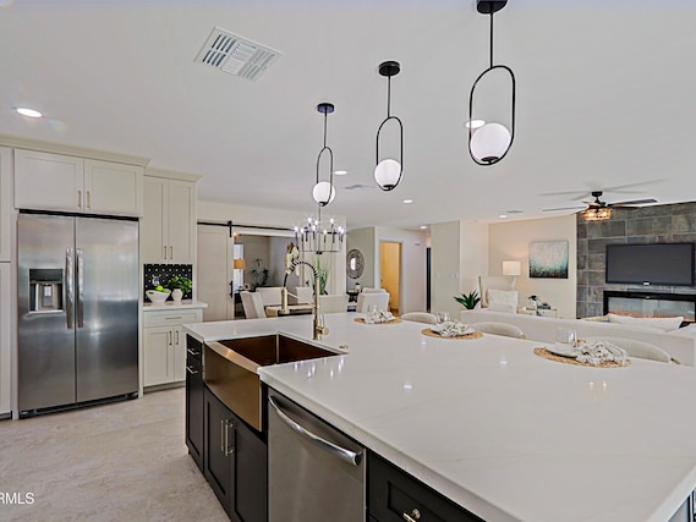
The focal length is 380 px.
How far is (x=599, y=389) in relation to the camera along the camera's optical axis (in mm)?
1387

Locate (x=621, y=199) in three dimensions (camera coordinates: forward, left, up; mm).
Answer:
(6182, -4323, 965)

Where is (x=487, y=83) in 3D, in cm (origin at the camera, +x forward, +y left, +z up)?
(230, -82, 105)

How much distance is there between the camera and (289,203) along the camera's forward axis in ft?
22.1

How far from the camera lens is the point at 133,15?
65.4 inches

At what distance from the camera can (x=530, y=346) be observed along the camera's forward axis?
2.11 meters

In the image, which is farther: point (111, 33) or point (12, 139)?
point (12, 139)

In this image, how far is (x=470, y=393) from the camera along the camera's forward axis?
1315 mm

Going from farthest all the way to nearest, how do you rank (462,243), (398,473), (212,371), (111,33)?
1. (462,243)
2. (212,371)
3. (111,33)
4. (398,473)

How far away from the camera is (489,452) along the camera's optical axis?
2.93 ft

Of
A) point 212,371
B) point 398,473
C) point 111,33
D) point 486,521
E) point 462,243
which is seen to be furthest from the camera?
point 462,243

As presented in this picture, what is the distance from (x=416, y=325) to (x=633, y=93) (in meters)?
2.02

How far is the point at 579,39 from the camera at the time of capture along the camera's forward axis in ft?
6.12

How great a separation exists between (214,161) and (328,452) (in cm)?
356

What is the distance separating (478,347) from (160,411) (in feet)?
9.86

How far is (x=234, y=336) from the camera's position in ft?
7.58

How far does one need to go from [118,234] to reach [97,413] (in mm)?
1677

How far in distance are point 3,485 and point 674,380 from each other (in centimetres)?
359

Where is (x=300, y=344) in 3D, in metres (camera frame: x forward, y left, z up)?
(2.31, 0.29, -0.50)

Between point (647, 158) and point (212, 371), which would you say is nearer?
point (212, 371)

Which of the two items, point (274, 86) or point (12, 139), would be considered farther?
point (12, 139)

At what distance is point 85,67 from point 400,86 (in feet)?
5.86

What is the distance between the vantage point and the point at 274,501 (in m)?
1.49
